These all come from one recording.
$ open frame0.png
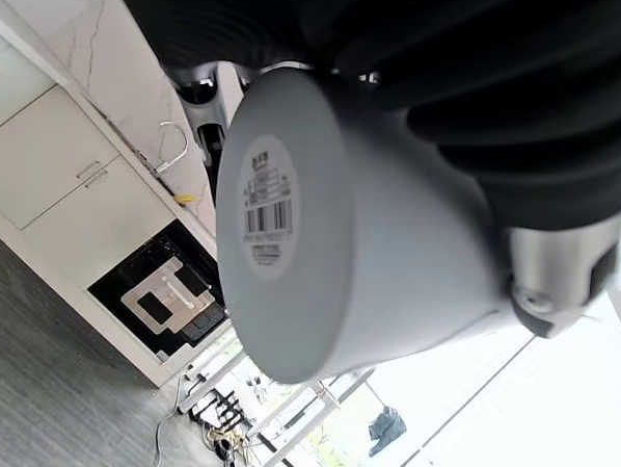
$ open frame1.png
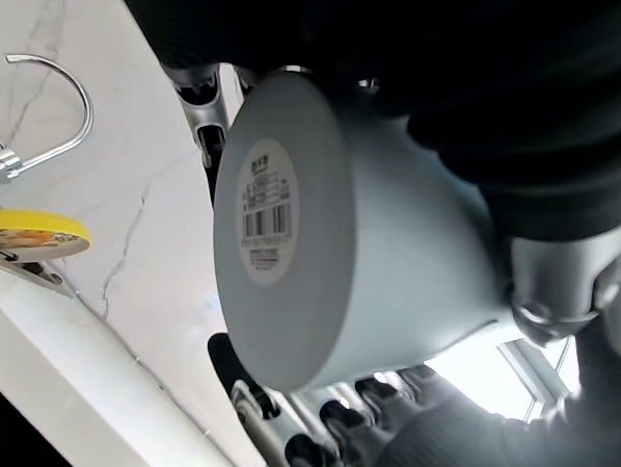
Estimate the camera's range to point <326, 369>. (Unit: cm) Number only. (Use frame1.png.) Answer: 6.9
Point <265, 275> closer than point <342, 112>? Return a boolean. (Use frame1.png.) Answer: false
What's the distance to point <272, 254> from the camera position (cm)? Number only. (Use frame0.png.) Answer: 8.4
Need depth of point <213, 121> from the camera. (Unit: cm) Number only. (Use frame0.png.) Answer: 11.1
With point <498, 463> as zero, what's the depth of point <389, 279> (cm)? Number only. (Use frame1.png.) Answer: -2.2
